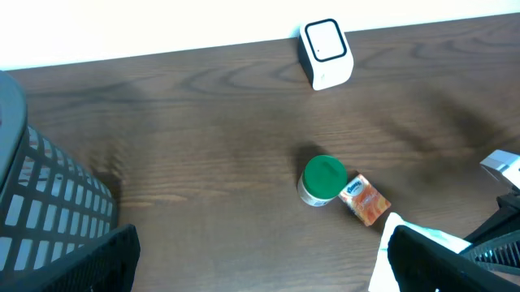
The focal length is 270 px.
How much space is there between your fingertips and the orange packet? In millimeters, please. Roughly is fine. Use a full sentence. The orange packet sits 395 mm from the gripper's fingertips.
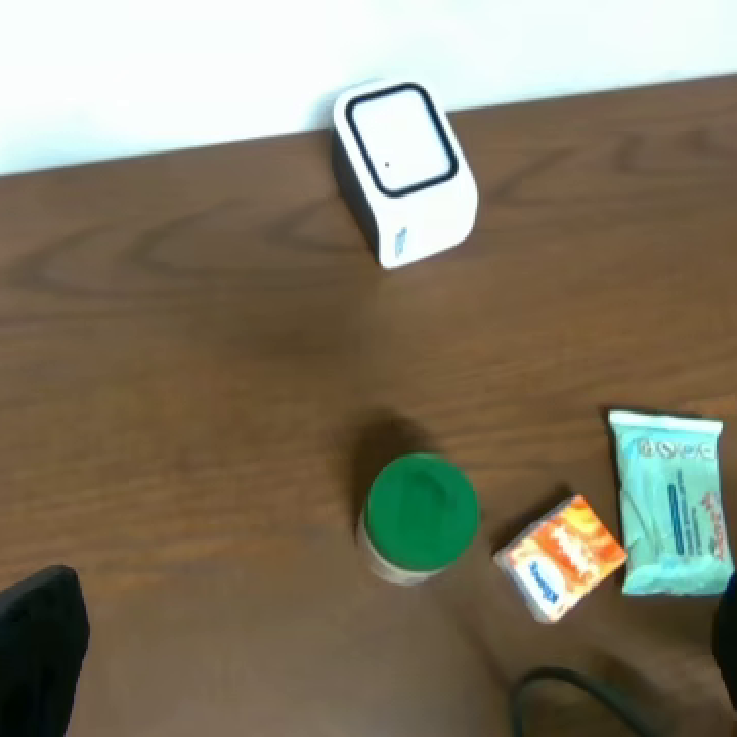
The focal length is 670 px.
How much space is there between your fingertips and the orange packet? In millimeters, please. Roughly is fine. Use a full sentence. The orange packet sits 374 mm from the gripper's fingertips.
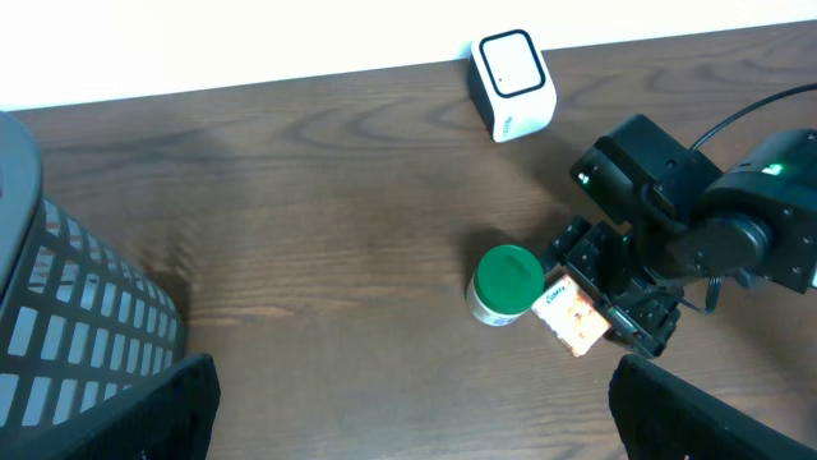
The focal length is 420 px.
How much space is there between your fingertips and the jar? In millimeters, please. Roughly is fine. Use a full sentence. The jar sits 324 mm from the gripper's fingertips.
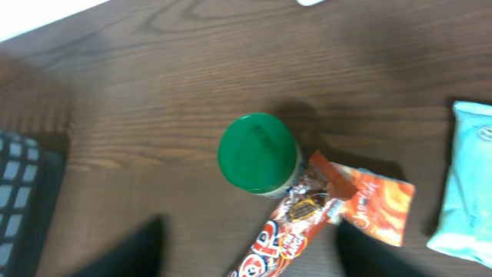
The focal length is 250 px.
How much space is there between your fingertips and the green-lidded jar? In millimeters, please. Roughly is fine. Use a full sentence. The green-lidded jar sits 113 mm from the gripper's fingertips.
